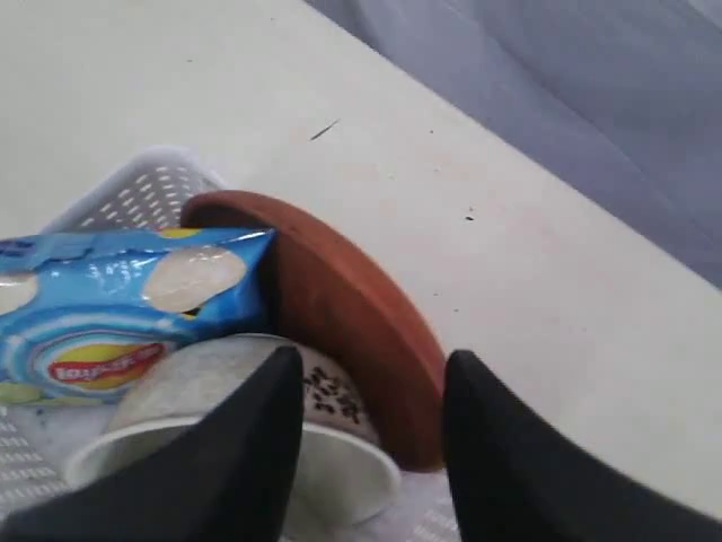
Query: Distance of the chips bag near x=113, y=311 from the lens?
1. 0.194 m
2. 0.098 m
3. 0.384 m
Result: 1.
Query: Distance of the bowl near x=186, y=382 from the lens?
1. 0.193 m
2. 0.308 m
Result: 1.
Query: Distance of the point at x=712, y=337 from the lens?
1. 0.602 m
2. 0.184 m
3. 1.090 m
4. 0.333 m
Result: 4.
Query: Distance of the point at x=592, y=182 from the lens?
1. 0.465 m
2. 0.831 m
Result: 2.
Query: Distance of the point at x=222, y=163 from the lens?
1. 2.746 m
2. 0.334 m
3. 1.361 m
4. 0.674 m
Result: 2.
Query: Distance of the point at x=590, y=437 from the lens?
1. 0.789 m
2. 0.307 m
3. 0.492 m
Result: 2.
